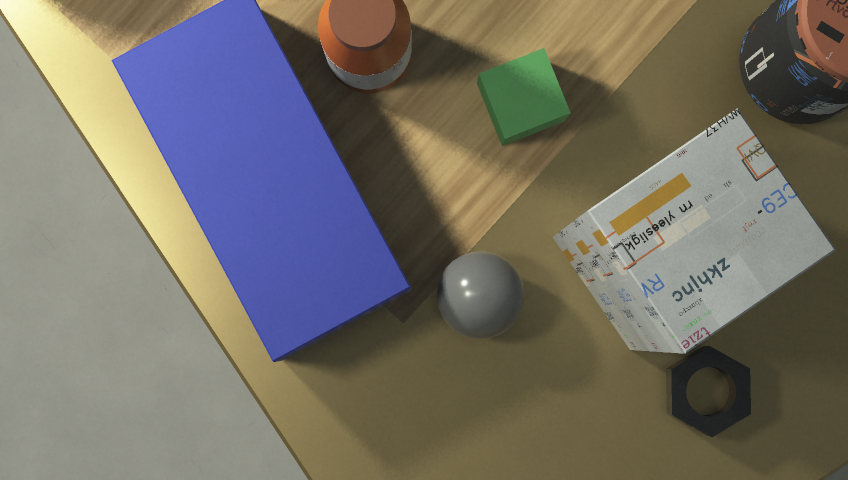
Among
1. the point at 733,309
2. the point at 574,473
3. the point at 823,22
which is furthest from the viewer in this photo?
the point at 574,473

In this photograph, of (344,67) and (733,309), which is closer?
(733,309)

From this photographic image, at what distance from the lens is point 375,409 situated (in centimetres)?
91.0

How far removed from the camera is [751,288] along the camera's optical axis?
0.719 metres

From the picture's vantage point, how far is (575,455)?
2.981 ft

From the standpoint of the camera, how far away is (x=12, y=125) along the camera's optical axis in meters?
1.646

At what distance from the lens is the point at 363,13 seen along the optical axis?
81.3cm

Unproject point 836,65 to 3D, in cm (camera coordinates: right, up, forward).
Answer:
(17.5, 7.4, 77.3)

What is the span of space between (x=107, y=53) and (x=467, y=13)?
18.2 centimetres

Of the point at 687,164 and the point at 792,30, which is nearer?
the point at 687,164

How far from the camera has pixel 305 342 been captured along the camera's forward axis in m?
0.853

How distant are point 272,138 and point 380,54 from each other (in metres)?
0.068

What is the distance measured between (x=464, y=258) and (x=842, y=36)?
8.43 inches

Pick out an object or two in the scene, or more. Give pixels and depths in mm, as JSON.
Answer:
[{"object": "ball", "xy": [480, 295], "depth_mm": 869}, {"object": "cube", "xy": [523, 96], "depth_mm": 883}]

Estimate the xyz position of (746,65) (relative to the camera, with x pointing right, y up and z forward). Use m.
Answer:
(0.158, 0.085, 0.894)

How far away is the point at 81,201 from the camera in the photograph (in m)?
1.642

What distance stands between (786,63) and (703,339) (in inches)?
6.34

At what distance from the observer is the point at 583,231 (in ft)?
2.546
